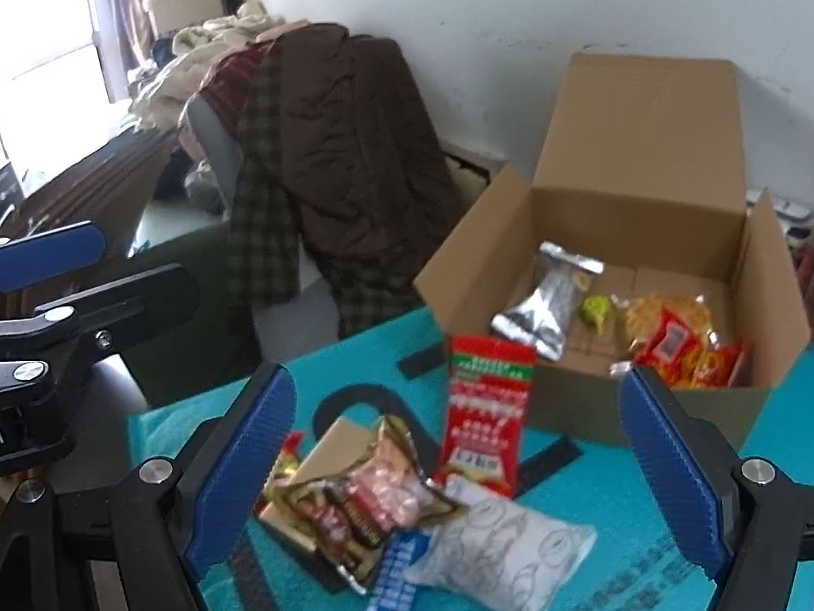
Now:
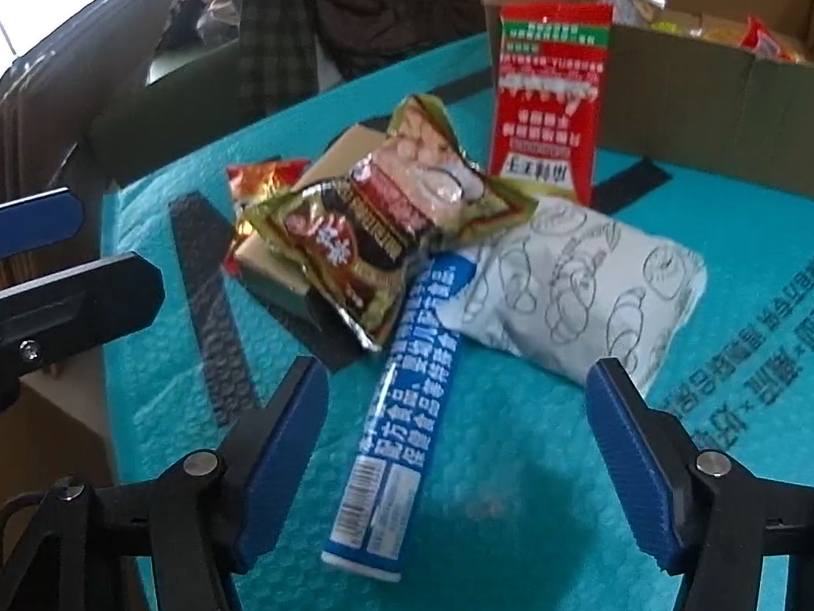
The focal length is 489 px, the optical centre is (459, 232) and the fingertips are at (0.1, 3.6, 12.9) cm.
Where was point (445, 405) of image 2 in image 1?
out of view
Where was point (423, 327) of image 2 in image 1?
[394, 580]
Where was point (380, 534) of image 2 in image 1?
out of view
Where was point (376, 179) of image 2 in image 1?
[361, 492]
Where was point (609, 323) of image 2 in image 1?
[512, 585]
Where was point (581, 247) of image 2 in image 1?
[497, 537]
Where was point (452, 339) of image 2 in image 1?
[412, 587]
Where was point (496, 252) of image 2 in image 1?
[441, 536]
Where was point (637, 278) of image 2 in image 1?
[534, 557]
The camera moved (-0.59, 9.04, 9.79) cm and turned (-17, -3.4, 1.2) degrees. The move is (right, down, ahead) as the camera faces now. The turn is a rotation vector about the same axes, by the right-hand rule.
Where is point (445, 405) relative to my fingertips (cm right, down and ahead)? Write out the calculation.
Same point in image 1: out of view, so can't triangulate
Depth ≈ 17.2 cm
Right of the camera ≈ -0.5 cm
Down from the camera ≈ 6.3 cm
From the fingertips = (right, down, depth) - fingertips = (-0.5, 6.3, 17.2) - (0.1, 3.6, 12.9) = (-0.6, 2.7, 4.3) cm
Between the fingers? no
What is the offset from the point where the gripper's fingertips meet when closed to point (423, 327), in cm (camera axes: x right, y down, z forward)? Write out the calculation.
Same point in image 1: (394, 580)
Lens distortion: too large to triangulate
Depth ≈ 18.2 cm
Right of the camera = (x - centre x) * depth / focal length = (423 - 459) * 18.2 / 489 = -1.3 cm
Down from the camera = (y - centre y) * depth / focal length = (327 - 232) * 18.2 / 489 = 3.5 cm
From the fingertips = (right, down, depth) - fingertips = (-1.3, 3.5, 18.2) - (0.1, 3.6, 12.9) = (-1.4, -0.1, 5.3) cm
Between the fingers? no
